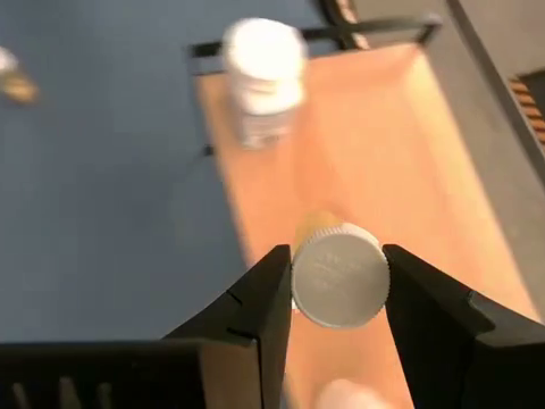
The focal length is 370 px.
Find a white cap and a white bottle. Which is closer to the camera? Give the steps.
White cap: pixel (340, 284), depth ≈ 9.4 cm
White bottle: pixel (263, 47), depth ≈ 20.0 cm
Comparison: 9.4 < 20.0
Closer to the camera: white cap
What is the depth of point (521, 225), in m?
1.391
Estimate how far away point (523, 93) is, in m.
1.592
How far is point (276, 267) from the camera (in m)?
0.088
